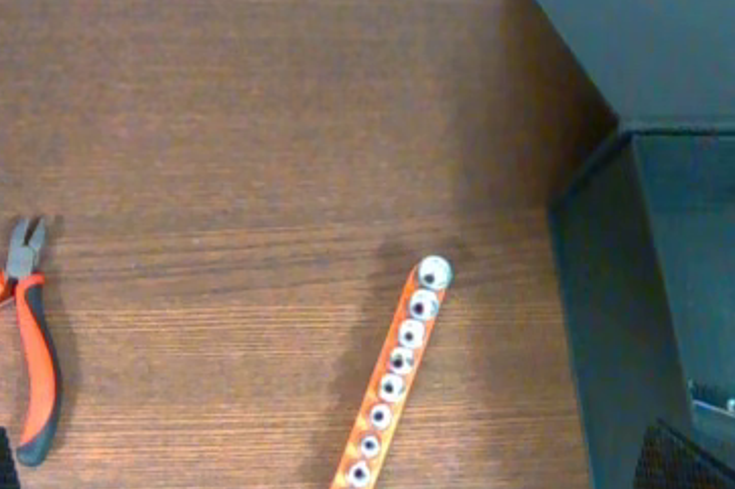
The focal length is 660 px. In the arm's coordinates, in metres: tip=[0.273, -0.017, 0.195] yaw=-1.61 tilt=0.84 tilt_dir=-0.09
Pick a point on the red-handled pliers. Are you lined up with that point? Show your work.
Red-handled pliers: at (15, 283)
Where the gripper would land if it went straight down: (298, 476)
Error right in the image: about -0.131 m
Error up in the image: about 0.080 m
Image right, in the arm's axes = (cos(yaw), sin(yaw)) = (cos(-1.61), sin(-1.61)) = (-0.039, -0.999)
Image up, in the arm's axes = (-sin(yaw), cos(yaw)) = (0.999, -0.039)
Move = error right * image right + error up * image up = -0.131 * (-0.039, -0.999) + 0.080 * (0.999, -0.039) = (0.085, 0.128) m
Target = tip + move = (0.273, -0.017) + (0.085, 0.128) = (0.358, 0.111) m
Length of the move = sqrt(0.085^2 + 0.128^2) = 0.154 m
Lined up (within 0.02 m)? 0.154 >= 0.02, so no
